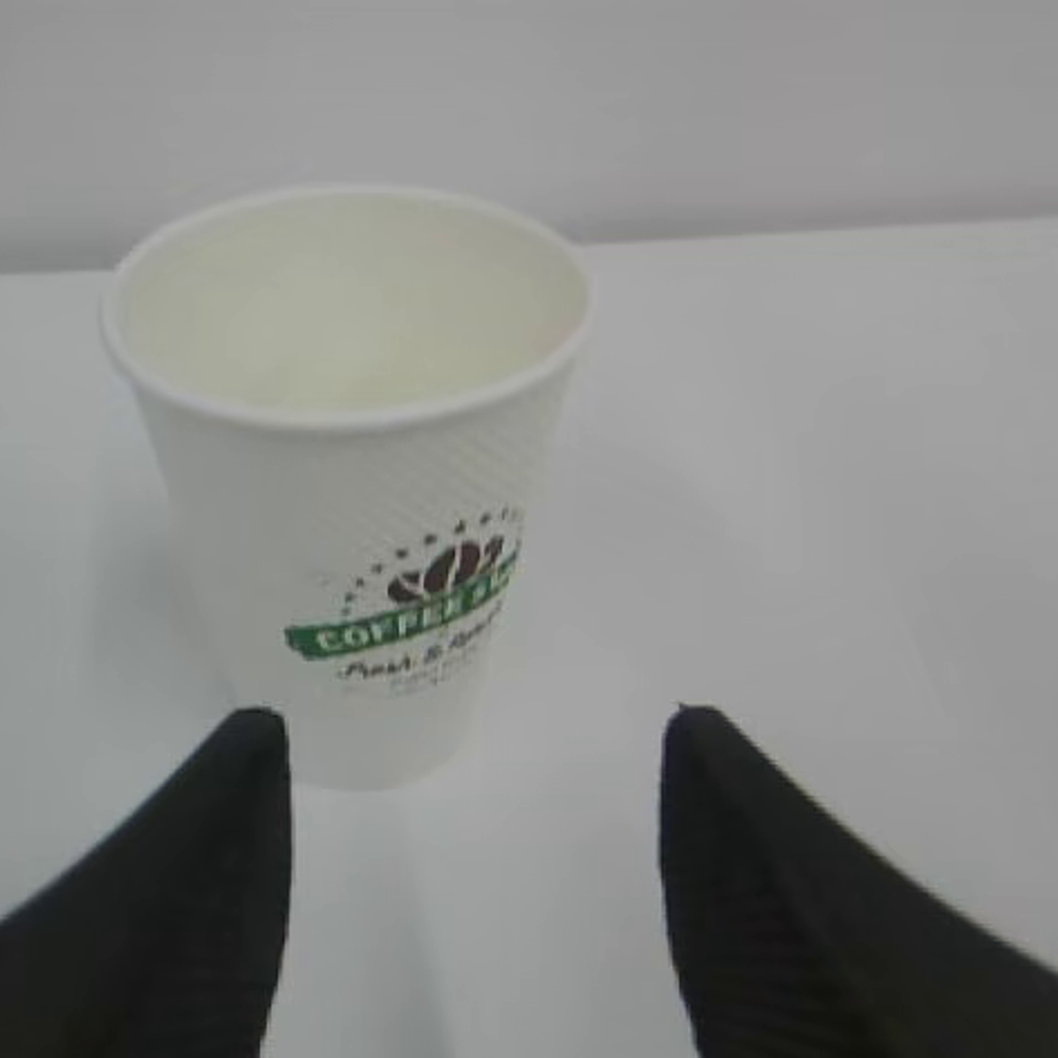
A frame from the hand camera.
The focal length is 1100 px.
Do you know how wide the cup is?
Around 78 millimetres.
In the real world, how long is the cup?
Around 114 millimetres.
